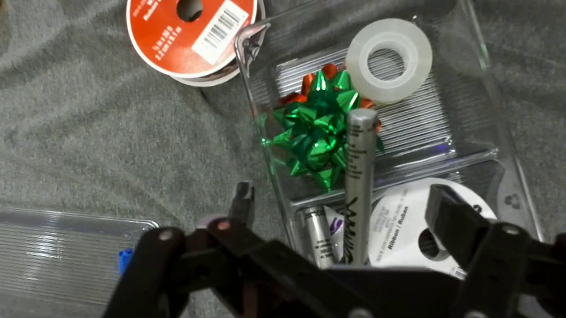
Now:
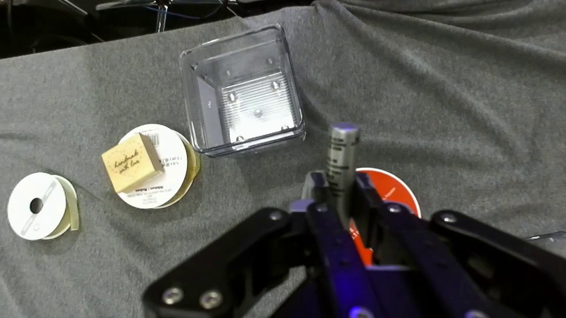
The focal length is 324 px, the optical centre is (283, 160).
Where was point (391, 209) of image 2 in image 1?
on the gripper
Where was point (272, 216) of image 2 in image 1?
on the gripper
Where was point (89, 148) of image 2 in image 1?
out of view
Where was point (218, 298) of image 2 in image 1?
on the gripper
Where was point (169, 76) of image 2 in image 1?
out of view
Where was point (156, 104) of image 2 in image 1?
out of view
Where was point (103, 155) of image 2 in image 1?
out of view
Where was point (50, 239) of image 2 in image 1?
out of view
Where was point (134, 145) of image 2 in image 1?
out of view
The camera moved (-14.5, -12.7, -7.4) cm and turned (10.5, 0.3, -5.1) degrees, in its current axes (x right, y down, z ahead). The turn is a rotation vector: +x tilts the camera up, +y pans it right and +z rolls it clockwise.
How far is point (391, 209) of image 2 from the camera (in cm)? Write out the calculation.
In image 1: it moves with the camera, so can't triangulate
Depth ≈ 12.8 cm
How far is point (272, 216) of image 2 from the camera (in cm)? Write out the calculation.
In image 1: it moves with the camera, so can't triangulate
Depth ≈ 11.9 cm
